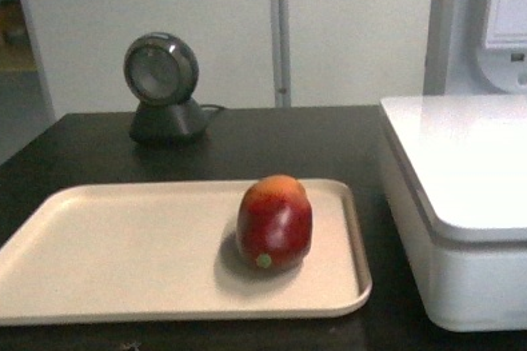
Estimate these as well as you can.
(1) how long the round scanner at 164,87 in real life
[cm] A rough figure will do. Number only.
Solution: 13
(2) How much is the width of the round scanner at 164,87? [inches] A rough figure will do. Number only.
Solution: 3
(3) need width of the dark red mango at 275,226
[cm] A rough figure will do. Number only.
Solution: 6
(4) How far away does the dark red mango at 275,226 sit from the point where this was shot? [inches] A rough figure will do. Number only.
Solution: 16
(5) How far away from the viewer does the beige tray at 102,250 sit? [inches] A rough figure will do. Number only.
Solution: 18
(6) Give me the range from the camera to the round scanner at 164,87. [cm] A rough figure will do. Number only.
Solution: 68
